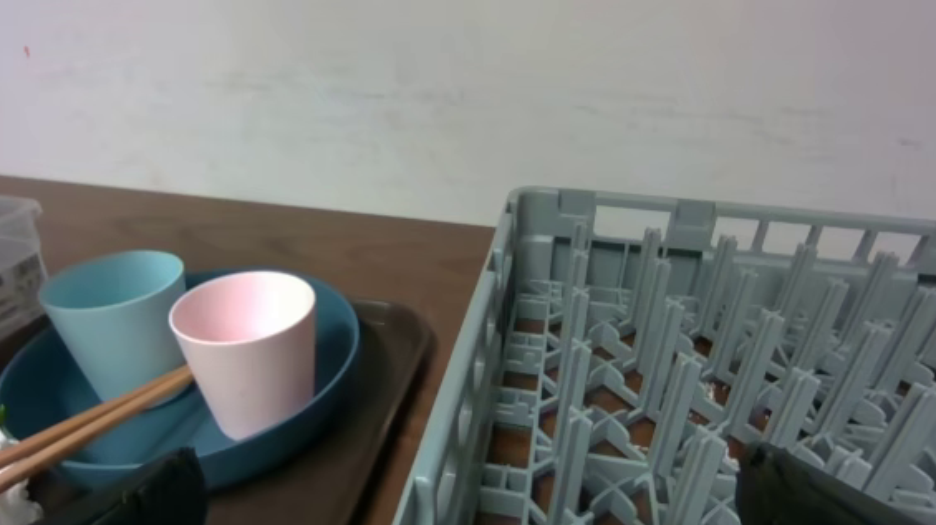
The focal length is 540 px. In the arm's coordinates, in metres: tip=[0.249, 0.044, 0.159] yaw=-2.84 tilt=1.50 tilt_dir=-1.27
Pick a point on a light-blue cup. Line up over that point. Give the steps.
Light-blue cup: pixel (83, 295)
Where the gripper would land: below the image
Gap right in the image: about -0.231 m
Gap up in the image: about 0.218 m
Image right, in the arm's axes = (cos(yaw), sin(yaw)) = (cos(-2.84), sin(-2.84)) = (-0.955, -0.297)
Image up, in the arm's axes = (-sin(yaw), cos(yaw)) = (0.297, -0.955)
Move = gap right * image right + gap up * image up = -0.231 * (-0.955, -0.297) + 0.218 * (0.297, -0.955) = (0.285, -0.140) m
Target = tip + move = (0.249, 0.044) + (0.285, -0.140) = (0.534, -0.096) m
Distance to move = sqrt(0.285^2 + (-0.140)^2) = 0.318 m
Lined up to begin with (within 0.02 m)? 0.318 >= 0.02, so no
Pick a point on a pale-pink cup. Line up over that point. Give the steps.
Pale-pink cup: pixel (244, 317)
Where the gripper would land: below the image
Gap right in the image: about -0.131 m
Gap up in the image: about 0.211 m
Image right, in the arm's axes = (cos(yaw), sin(yaw)) = (cos(-2.84), sin(-2.84)) = (-0.955, -0.297)
Image up, in the arm's axes = (-sin(yaw), cos(yaw)) = (0.297, -0.955)
Move = gap right * image right + gap up * image up = -0.131 * (-0.955, -0.297) + 0.211 * (0.297, -0.955) = (0.188, -0.163) m
Target = tip + move = (0.249, 0.044) + (0.188, -0.163) = (0.437, -0.119) m
Distance to move = sqrt(0.188^2 + (-0.163)^2) = 0.249 m
Lined up to begin with (within 0.02 m)? 0.249 >= 0.02, so no
